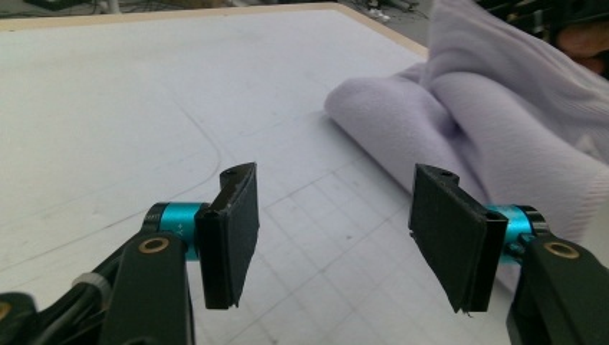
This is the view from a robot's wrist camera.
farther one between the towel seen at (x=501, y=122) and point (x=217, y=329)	towel seen at (x=501, y=122)
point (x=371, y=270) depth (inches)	6
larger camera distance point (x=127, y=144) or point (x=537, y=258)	point (x=127, y=144)
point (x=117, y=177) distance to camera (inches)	7
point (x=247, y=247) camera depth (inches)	3
